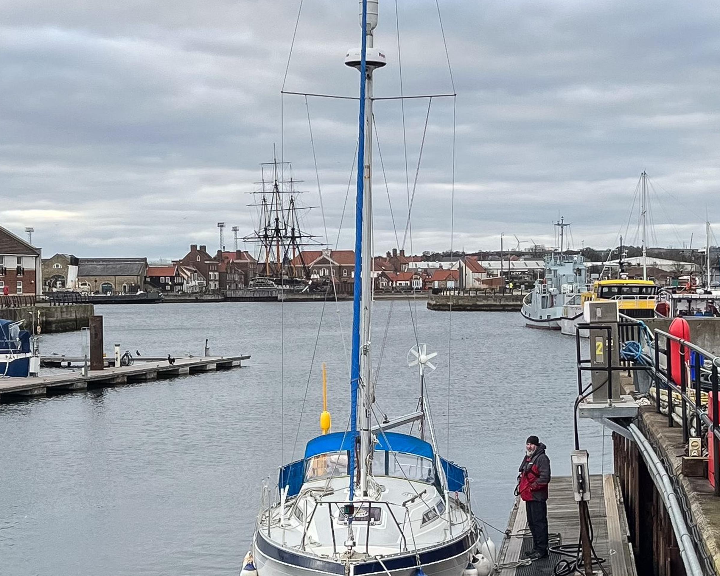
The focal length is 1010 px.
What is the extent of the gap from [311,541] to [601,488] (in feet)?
31.3

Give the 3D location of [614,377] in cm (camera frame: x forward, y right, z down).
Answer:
(1673, 414, 145)

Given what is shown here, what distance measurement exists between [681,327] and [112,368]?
37.4 m

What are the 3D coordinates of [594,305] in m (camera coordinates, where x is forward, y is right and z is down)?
(19.43, 4.43, 0.34)

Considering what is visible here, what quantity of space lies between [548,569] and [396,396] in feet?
109

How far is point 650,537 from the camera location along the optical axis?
18.9 metres

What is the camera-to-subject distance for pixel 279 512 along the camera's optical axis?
51.8ft

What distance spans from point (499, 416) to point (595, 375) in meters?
24.5

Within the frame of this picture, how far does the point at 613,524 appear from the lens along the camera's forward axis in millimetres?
17006

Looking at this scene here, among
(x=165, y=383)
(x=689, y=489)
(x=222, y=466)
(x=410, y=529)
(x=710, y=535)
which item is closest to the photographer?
(x=710, y=535)

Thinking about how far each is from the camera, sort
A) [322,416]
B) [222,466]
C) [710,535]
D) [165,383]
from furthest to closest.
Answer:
1. [165,383]
2. [222,466]
3. [322,416]
4. [710,535]

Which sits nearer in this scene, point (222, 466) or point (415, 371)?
point (222, 466)

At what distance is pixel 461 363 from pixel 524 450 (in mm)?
36799

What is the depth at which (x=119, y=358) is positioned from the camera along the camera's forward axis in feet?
183

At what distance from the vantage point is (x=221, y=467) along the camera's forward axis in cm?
3046

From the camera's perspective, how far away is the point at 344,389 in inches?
2022

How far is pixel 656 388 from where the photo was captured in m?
15.8

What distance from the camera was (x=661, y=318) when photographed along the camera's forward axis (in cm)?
3919

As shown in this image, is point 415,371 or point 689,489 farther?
point 415,371

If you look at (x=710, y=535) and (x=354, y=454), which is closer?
(x=710, y=535)

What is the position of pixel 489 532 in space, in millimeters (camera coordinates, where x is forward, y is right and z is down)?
(21947, 2772, 5261)

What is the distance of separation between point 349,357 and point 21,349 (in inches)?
1142

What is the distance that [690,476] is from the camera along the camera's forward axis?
32.0ft
